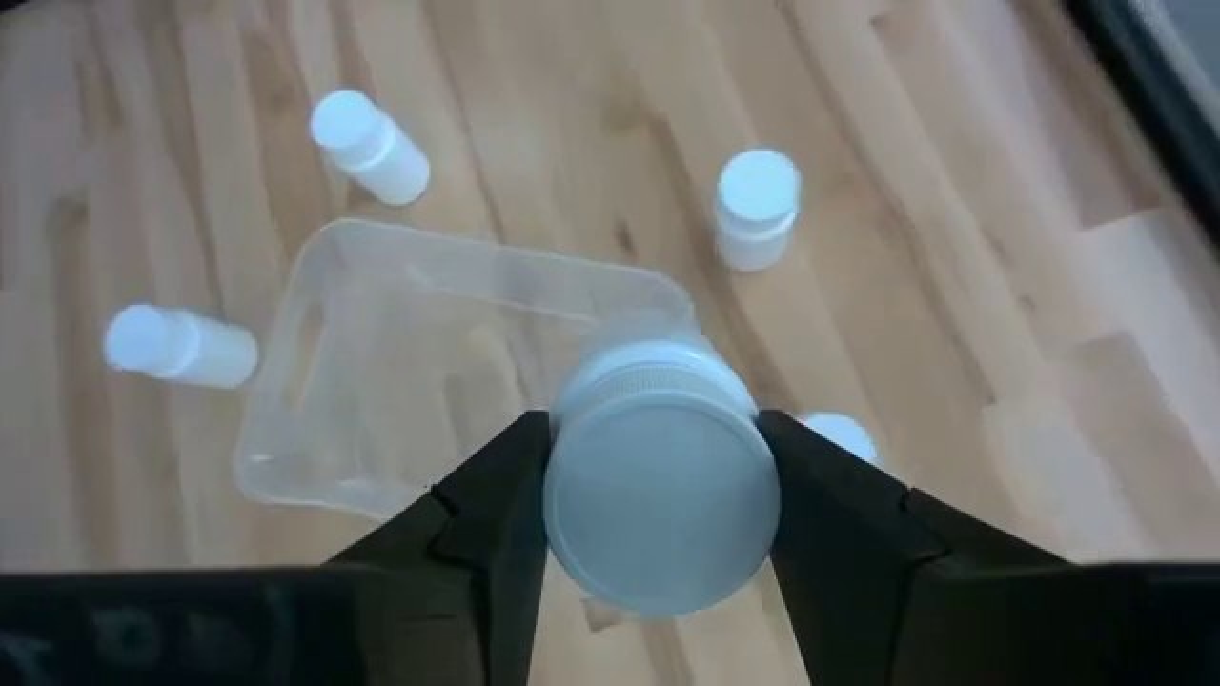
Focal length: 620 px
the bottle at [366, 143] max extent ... 76 mm
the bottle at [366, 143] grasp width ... 40 mm
